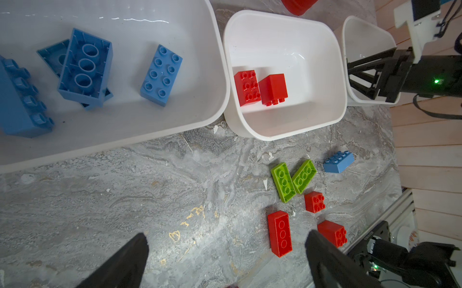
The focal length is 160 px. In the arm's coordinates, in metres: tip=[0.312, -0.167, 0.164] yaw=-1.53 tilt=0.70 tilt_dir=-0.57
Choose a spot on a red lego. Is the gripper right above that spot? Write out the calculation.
Red lego: pixel (278, 219)
Spot straight below the gripper: (181, 194)
Gap right in the picture: about 0.161 m
Gap up in the picture: about -0.050 m
Picture right, in the arm's axes = (cos(yaw), sin(yaw)) = (cos(-1.53), sin(-1.53)) = (0.041, -0.999)
Picture up, in the arm's axes = (-sin(yaw), cos(yaw)) = (0.999, 0.041)
Move = gap right * picture right + gap up * picture up = 0.161 * (0.041, -0.999) + (-0.050) * (0.999, 0.041) = (-0.043, -0.163) m
Goal = tip + move = (0.312, -0.167) + (-0.043, -0.163) = (0.269, -0.330) m
Distance to move = sqrt((-0.043)^2 + (-0.163)^2) = 0.169 m
Lined up (within 0.02 m)? 0.169 >= 0.02, so no
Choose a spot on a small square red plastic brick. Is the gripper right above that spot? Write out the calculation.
Small square red plastic brick: pixel (332, 231)
Spot straight below the gripper: (181, 194)
Gap right in the picture: about 0.292 m
Gap up in the picture: about -0.087 m
Picture right, in the arm's axes = (cos(yaw), sin(yaw)) = (cos(-1.53), sin(-1.53)) = (0.041, -0.999)
Picture up, in the arm's axes = (-sin(yaw), cos(yaw)) = (0.999, 0.041)
Move = gap right * picture right + gap up * picture up = 0.292 * (0.041, -0.999) + (-0.087) * (0.999, 0.041) = (-0.075, -0.295) m
Goal = tip + move = (0.312, -0.167) + (-0.075, -0.295) = (0.237, -0.462) m
Distance to move = sqrt((-0.075)^2 + (-0.295)^2) = 0.304 m
Lined up (within 0.02 m)? 0.304 >= 0.02, so no
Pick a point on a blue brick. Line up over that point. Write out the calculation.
Blue brick: pixel (161, 75)
Spot straight below the gripper: (181, 194)
Gap right in the picture: about -0.032 m
Gap up in the picture: about 0.143 m
Picture right, in the arm's axes = (cos(yaw), sin(yaw)) = (cos(-1.53), sin(-1.53)) = (0.041, -0.999)
Picture up, in the arm's axes = (-sin(yaw), cos(yaw)) = (0.999, 0.041)
Move = gap right * picture right + gap up * picture up = -0.032 * (0.041, -0.999) + 0.143 * (0.999, 0.041) = (0.142, 0.038) m
Goal = tip + move = (0.312, -0.167) + (0.142, 0.038) = (0.454, -0.129) m
Distance to move = sqrt(0.142^2 + 0.038^2) = 0.147 m
Lined up to begin with (within 0.02 m)? 0.147 >= 0.02, so no
